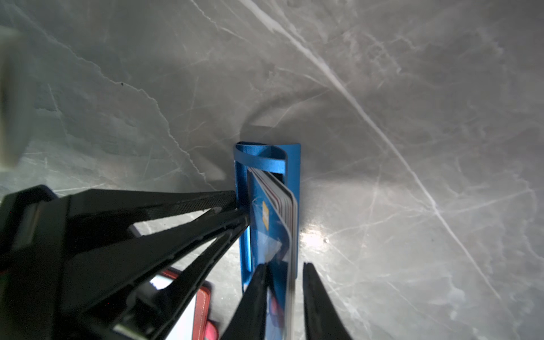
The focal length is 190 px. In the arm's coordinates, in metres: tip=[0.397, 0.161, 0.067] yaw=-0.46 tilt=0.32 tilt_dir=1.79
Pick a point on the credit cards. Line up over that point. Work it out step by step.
Credit cards: at (286, 206)
Spot straight below the gripper: (282, 272)
Gap right in the image ≈ 0.003 m
Gap up in the image ≈ 0.034 m
Image right, in the arm's axes = (cos(yaw), sin(yaw)) = (cos(-0.46), sin(-0.46)) = (0.896, -0.444)
Image up, in the arm's axes = (-sin(yaw), cos(yaw)) = (0.444, 0.896)
Move = gap right × image right + gap up × image up = 0.003 × (0.896, -0.444) + 0.034 × (0.444, 0.896) = (0.018, 0.029) m
Goal = tip + move = (0.397, 0.161) + (0.018, 0.029) = (0.415, 0.190) m
Distance to move = √(0.018² + 0.029²) = 0.034 m
Lined up before the move (within 0.02 m)? 0.034 ≥ 0.02, so no
